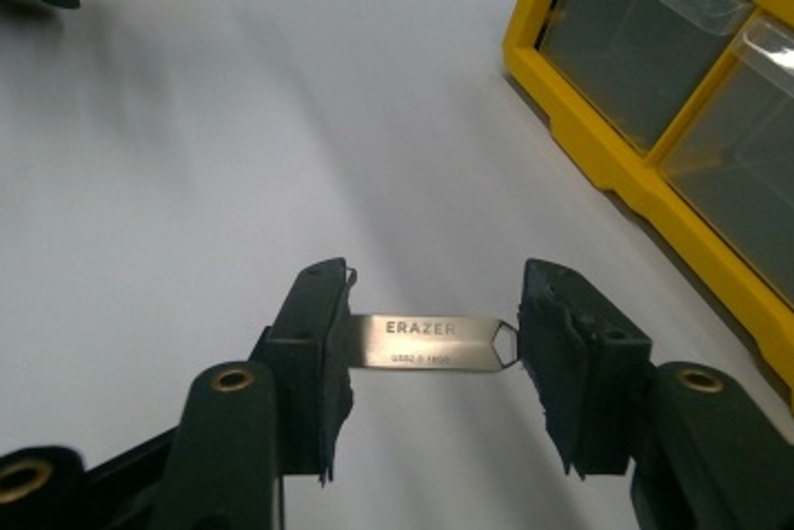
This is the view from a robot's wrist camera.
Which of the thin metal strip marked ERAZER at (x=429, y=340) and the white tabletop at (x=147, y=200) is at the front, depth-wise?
Pretty sure it's the thin metal strip marked ERAZER.
